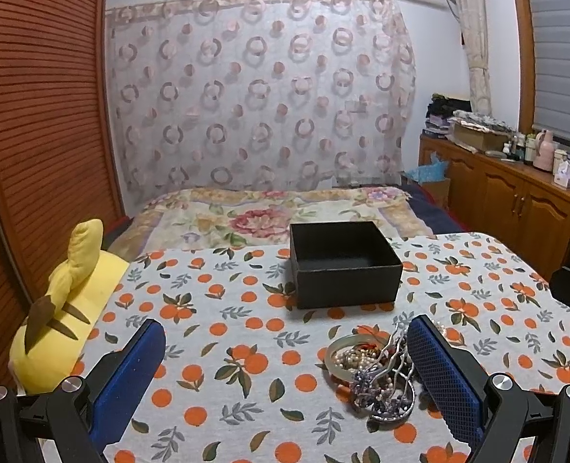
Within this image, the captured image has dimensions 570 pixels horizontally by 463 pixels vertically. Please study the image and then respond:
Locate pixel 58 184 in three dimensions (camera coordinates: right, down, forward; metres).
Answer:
(-0.745, -0.158, 0.773)

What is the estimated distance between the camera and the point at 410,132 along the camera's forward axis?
221.3 cm

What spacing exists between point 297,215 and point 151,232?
62.4cm

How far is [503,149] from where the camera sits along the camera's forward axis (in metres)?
1.487

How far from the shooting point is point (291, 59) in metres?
1.882

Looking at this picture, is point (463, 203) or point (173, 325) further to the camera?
point (463, 203)

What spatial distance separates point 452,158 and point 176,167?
6.551 ft

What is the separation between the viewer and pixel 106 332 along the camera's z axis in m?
0.307

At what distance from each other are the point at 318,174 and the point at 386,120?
685mm

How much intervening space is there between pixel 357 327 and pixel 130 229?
3.512 feet

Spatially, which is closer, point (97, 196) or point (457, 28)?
point (97, 196)

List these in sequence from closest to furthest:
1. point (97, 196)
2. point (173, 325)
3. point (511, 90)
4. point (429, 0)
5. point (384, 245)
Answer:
1. point (173, 325)
2. point (384, 245)
3. point (97, 196)
4. point (511, 90)
5. point (429, 0)

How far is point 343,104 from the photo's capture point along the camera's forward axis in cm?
203.9

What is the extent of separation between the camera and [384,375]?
24.2 centimetres

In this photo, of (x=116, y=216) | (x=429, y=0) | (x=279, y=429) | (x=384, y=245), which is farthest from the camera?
(x=429, y=0)

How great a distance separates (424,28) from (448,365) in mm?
2626

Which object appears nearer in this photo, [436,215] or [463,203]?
[436,215]

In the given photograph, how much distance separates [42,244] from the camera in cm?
67.2

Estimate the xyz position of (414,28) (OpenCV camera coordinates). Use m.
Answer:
(1.015, -1.600, 1.808)

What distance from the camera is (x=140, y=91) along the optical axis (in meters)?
1.831

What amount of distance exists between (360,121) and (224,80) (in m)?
1.039

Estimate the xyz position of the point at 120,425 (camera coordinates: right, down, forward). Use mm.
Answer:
(-48, 56, 64)

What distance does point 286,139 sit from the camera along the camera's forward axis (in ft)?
6.966
